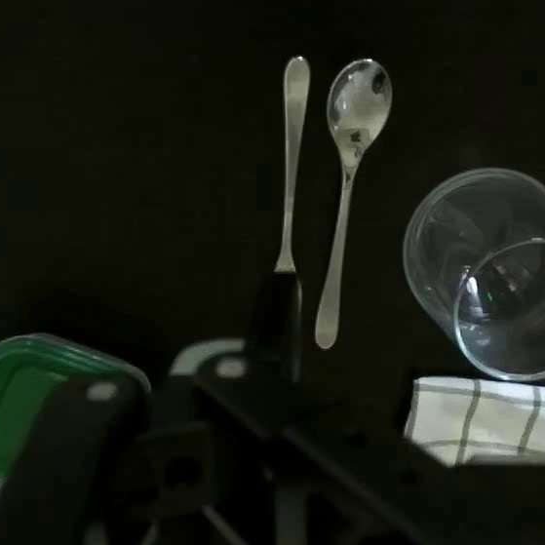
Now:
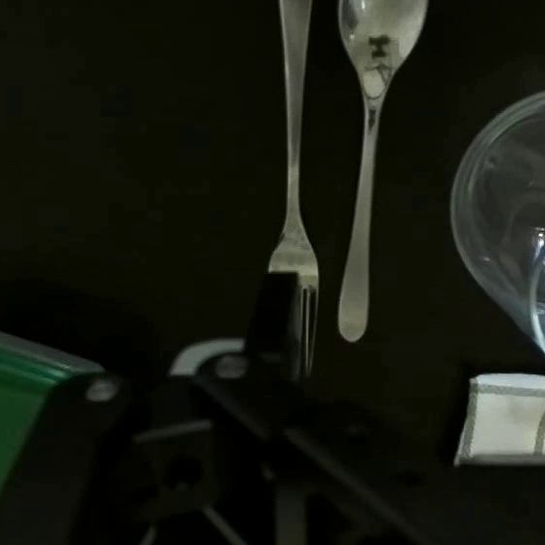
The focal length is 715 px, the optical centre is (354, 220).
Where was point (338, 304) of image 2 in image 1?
[316, 319]
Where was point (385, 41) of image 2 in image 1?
[359, 132]
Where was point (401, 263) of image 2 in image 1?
[364, 289]
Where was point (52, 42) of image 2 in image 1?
[113, 118]
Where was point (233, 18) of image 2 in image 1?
[249, 106]
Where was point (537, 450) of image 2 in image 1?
[464, 438]
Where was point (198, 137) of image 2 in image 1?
[217, 191]
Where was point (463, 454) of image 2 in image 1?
[409, 441]
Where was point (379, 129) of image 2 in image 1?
[353, 188]
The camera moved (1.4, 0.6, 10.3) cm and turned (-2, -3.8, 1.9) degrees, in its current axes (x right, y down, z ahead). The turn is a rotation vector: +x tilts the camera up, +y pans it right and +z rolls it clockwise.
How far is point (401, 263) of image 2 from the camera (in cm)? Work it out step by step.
Match in image 1: (364, 289)
Lens distortion: small
With the camera's turn undone = (364, 289) rotated by (2, 3.8, -1.9) degrees = (413, 263)
Disparity in x = 413 - 401 = 12 px
Pixels from centre = 413 - 354 = 59 px
Depth = (focal length * move right - pixels from centre * move ahead) / disparity = (715 * 1.4 - 59 * 10.3) / 12 = (1001 - 607.7) / 12 = 393.3 / 12 = 32.8 cm
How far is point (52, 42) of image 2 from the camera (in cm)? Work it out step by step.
Match in image 1: (113, 118)
Lens distortion: small
With the camera's turn undone = (113, 118) rotated by (2, 3.8, -1.9) degrees = (160, 102)
Disparity in x = 160 - 52 = 108 px
Pixels from centre = 160 - 354 = -194 px
Depth = (focal length * move right - pixels from centre * move ahead) / disparity = (715 * 1.4 - (-194) * 10.3) / 108 = (1001 - (-1998.2)) / 108 = 2999.2 / 108 = 27.8 cm
